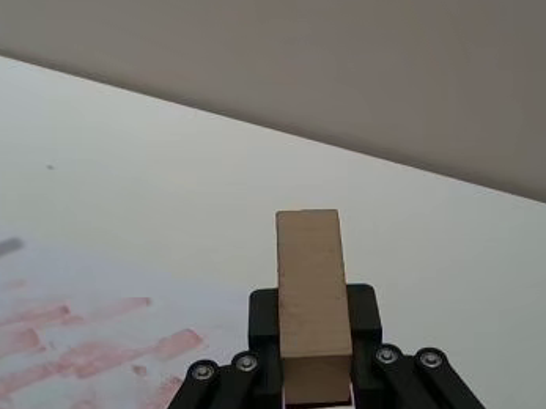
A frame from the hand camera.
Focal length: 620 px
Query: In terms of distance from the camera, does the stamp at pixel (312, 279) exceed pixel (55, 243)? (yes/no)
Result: no
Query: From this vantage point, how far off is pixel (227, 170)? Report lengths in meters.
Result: 0.403 metres
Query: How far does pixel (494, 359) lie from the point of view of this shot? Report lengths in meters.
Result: 0.308 metres
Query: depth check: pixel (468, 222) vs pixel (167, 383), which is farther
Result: pixel (468, 222)
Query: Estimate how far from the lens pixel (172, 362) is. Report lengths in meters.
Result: 0.289 metres
